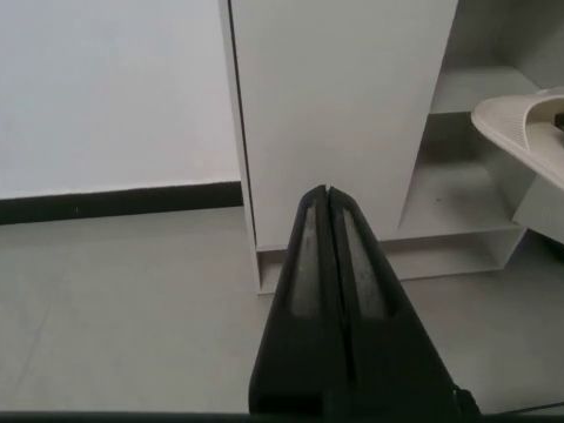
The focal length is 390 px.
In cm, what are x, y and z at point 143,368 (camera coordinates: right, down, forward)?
(-25.0, 28.4, 69.1)

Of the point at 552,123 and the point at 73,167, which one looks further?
the point at 73,167

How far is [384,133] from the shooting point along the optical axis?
1.793 ft

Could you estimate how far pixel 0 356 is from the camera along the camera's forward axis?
71.2 cm

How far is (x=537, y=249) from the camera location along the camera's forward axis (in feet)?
2.83

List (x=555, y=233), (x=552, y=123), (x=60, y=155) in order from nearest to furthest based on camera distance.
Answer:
(x=552, y=123)
(x=555, y=233)
(x=60, y=155)

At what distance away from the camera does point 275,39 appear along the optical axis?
0.44 metres

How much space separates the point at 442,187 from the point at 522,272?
27.4cm

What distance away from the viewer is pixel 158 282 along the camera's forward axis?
31.86 inches

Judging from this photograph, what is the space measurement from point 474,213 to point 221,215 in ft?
1.82

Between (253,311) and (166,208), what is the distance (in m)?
0.34

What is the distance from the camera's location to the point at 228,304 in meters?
0.77

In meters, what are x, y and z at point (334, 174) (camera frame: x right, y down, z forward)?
(0.080, -0.057, 0.584)

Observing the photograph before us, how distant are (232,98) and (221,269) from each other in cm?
44.9

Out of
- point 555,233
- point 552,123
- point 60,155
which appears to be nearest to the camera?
point 552,123

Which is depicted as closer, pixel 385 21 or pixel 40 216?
pixel 385 21

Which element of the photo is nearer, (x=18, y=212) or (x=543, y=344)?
(x=543, y=344)

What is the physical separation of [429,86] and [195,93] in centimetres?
45.4

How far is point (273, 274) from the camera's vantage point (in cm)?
78.4

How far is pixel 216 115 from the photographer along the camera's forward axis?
79.4 centimetres

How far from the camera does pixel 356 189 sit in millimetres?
610

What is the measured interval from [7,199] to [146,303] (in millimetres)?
411

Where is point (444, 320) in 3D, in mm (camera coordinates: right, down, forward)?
(327, 219, 750)
